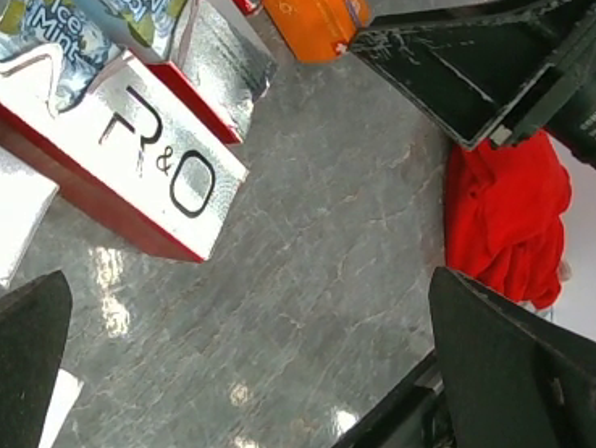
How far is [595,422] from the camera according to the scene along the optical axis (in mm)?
79

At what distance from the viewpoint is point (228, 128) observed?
0.885ft

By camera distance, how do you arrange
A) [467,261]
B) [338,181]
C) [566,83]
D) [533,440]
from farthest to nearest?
1. [467,261]
2. [338,181]
3. [566,83]
4. [533,440]

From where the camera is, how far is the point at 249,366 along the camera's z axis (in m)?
0.36

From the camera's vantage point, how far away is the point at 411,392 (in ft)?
1.79

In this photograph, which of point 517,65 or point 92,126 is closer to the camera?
point 92,126

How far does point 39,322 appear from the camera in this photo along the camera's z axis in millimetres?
127

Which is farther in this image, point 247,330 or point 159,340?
point 247,330

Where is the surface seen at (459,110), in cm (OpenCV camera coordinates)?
(7.8, -5.5, 31.1)

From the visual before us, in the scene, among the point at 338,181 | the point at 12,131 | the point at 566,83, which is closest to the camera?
the point at 12,131

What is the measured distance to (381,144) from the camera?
0.47 meters

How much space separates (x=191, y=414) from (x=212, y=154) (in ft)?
0.46

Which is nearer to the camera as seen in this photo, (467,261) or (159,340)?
(159,340)

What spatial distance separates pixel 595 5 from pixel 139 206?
205 millimetres

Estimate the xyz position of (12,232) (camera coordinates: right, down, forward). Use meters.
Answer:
(-0.087, 0.002, 0.186)

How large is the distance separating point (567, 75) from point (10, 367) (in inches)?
10.02

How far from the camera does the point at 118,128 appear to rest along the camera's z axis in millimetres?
223

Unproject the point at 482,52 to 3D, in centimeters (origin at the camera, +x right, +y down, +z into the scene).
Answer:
(8.5, -8.0, 29.7)

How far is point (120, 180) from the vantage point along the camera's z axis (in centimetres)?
22.6

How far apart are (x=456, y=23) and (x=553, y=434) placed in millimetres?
244

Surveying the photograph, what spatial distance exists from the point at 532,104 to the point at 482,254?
30.0 centimetres

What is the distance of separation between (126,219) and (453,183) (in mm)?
371

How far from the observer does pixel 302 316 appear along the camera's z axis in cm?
40.0
